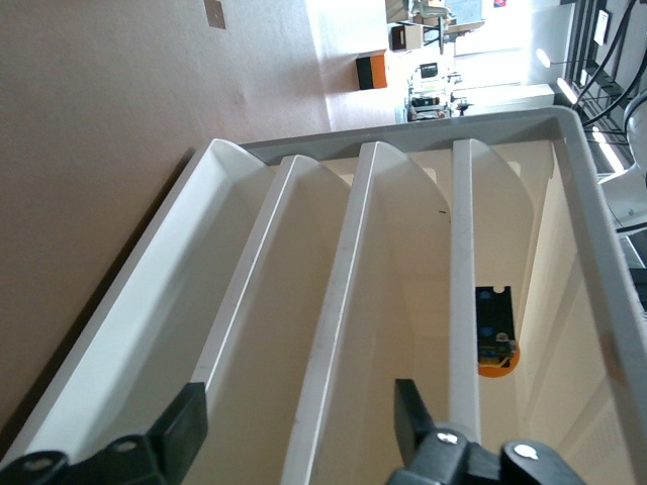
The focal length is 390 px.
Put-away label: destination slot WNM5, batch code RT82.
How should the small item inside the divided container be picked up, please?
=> Gently, avoiding the divider beside it.
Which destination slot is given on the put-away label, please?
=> Slot WNM5.
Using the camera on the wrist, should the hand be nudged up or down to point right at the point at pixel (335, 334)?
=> up
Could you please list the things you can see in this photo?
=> There is a pale container with several compartments, a small black and orange object inside it, black gripper fingers, and a blurry room with boxes, cables and ceiling lights.
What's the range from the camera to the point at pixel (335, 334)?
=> about 189 mm
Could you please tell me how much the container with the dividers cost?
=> I can't tell its price from a photo.
